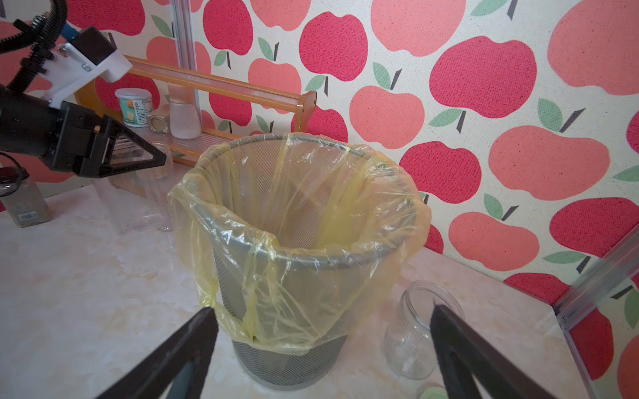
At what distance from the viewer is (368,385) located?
329 mm

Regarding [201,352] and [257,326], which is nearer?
[201,352]

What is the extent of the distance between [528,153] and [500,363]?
584 millimetres

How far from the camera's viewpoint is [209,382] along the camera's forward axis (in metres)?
0.304

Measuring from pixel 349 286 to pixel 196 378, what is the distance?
0.105m

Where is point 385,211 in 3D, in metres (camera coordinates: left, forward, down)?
(-0.070, 0.242, 0.019)

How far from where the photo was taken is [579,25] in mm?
389

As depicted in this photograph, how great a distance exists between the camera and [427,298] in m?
0.313

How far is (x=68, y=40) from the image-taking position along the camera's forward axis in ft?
0.720

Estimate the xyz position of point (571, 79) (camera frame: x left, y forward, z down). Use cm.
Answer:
(-46.7, 41.4, -19.6)

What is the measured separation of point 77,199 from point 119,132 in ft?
1.582

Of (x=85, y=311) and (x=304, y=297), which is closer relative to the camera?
(x=304, y=297)

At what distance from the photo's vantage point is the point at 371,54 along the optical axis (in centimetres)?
53.7

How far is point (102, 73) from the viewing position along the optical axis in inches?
9.43

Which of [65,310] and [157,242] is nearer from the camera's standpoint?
[65,310]

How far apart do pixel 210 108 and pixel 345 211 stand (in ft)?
2.118

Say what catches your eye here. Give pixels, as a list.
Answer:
- pale green lid (432, 394)

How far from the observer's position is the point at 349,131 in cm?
62.4
